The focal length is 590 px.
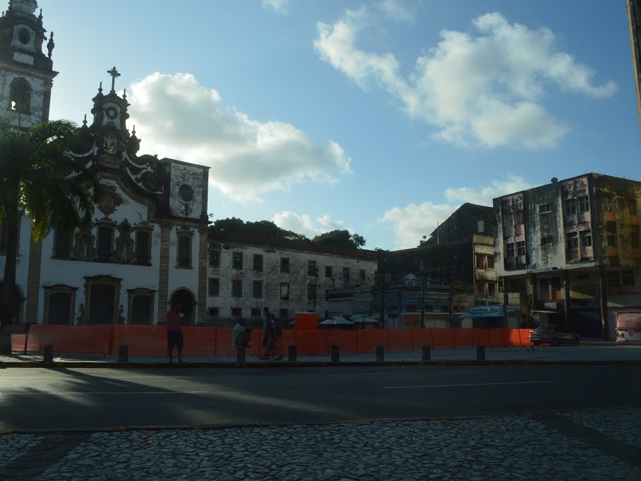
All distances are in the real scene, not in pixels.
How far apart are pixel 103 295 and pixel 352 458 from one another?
127ft

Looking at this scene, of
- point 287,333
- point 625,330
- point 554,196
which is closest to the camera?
point 287,333

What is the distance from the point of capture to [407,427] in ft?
22.4

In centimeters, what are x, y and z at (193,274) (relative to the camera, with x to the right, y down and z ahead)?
(-979, 260, 4515)

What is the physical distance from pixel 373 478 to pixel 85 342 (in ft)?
69.0

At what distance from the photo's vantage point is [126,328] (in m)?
23.1

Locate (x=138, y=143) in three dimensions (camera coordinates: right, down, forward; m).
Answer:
(-14.12, -7.51, 45.62)

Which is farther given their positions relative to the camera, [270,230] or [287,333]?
[270,230]

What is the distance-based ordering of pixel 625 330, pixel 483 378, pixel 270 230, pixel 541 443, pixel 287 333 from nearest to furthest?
pixel 541 443
pixel 483 378
pixel 287 333
pixel 625 330
pixel 270 230

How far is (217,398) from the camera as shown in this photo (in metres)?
9.21

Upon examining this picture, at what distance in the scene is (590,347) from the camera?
37.0 meters

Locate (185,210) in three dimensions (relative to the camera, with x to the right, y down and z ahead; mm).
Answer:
(-10645, -2333, 46268)

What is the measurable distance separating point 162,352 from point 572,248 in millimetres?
39276

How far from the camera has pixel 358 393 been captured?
1038cm

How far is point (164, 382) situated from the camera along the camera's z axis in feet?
39.2

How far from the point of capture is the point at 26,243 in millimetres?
38113

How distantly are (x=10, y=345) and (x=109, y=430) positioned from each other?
19374 millimetres

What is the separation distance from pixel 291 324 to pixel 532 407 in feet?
141

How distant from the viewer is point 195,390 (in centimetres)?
1026

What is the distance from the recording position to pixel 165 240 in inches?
1746

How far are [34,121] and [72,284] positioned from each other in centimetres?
1283

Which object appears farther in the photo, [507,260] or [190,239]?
[507,260]

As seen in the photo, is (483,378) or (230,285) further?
(230,285)
